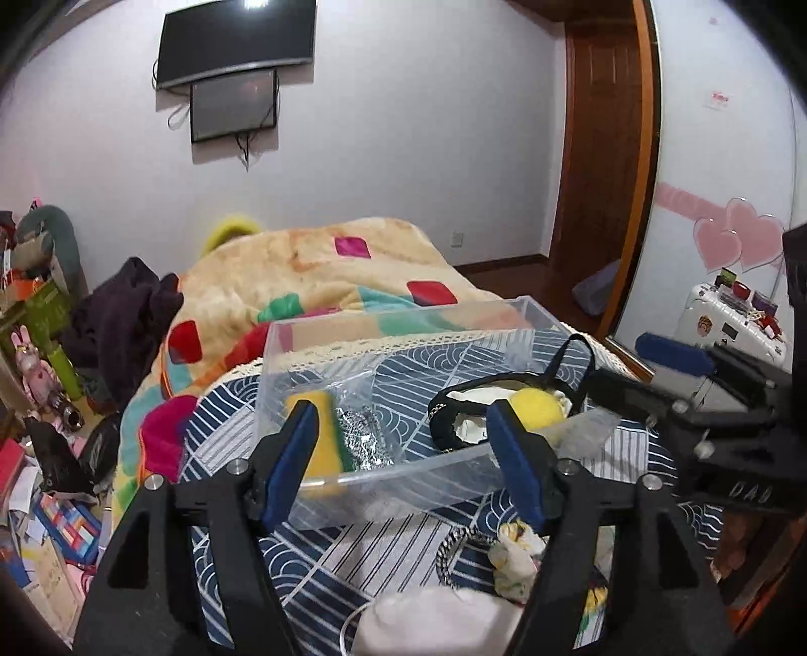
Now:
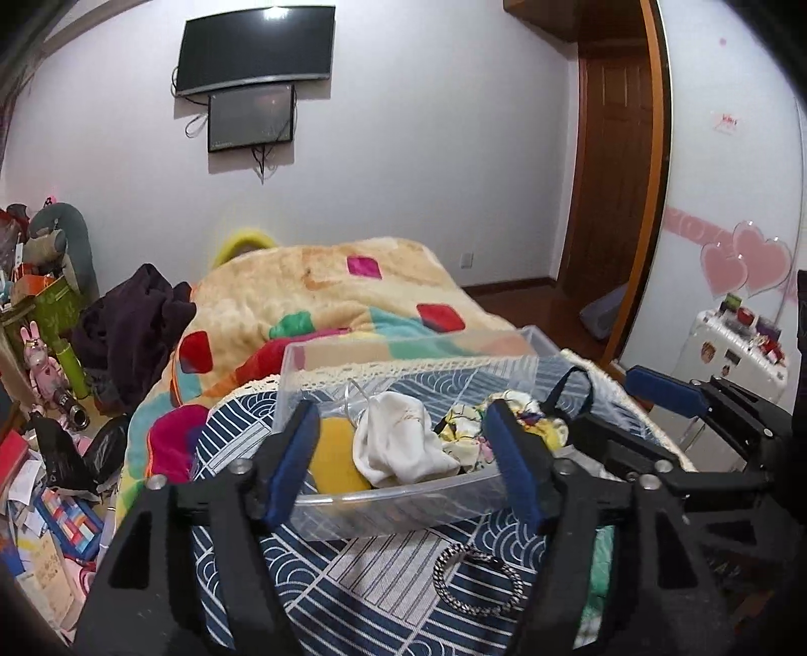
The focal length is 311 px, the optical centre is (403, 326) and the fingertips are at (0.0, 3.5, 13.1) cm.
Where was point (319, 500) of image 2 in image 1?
[309, 484]
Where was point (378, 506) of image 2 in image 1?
[372, 488]
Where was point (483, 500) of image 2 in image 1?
[484, 479]
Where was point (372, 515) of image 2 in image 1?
[367, 499]
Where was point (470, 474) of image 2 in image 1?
[468, 450]
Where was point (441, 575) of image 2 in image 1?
[445, 562]
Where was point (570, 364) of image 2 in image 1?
[568, 332]
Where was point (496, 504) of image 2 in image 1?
[498, 482]
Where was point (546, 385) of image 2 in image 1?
[544, 356]
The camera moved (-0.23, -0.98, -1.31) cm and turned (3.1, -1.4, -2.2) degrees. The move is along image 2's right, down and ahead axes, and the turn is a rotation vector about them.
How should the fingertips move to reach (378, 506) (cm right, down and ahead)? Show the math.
In image 1: (372, 488)
Lens distortion: too large to triangulate
Estimated depth ≈ 15.3 cm
Right of the camera ≈ -1.4 cm
Down from the camera ≈ 10.1 cm
Offset = (right, down, depth) − fingertips = (-1.4, 10.1, 15.3) − (0.0, 3.5, 13.1) = (-1.4, 6.6, 2.2) cm
Between the fingers? no
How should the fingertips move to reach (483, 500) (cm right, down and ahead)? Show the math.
In image 1: (484, 479)
Lens distortion: too large to triangulate
Estimated depth ≈ 18.1 cm
Right of the camera ≈ 5.4 cm
Down from the camera ≈ 11.7 cm
Offset = (right, down, depth) − fingertips = (5.4, 11.7, 18.1) − (0.0, 3.5, 13.1) = (5.4, 8.2, 5.0) cm
Between the fingers? no
